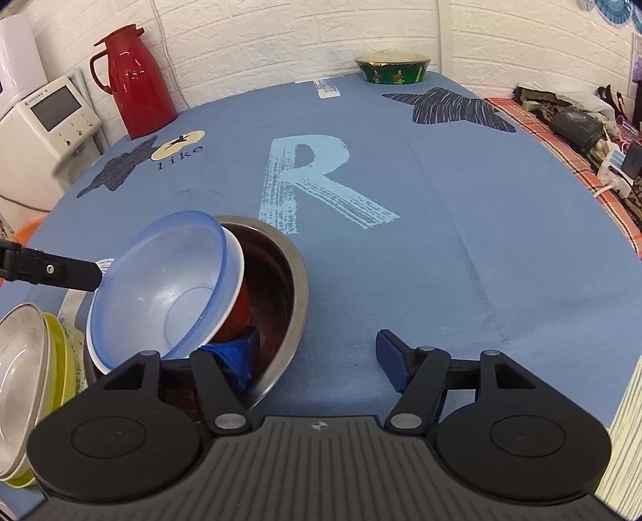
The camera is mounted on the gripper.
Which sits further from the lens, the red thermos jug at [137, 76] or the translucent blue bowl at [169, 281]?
red thermos jug

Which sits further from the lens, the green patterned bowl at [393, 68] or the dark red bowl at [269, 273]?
green patterned bowl

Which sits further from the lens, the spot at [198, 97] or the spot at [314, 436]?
spot at [198, 97]

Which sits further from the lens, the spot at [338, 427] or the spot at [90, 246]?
spot at [90, 246]

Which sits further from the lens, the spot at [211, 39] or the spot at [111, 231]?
spot at [211, 39]

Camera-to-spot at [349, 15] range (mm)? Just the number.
523

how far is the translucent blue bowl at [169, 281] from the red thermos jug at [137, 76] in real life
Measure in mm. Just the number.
661

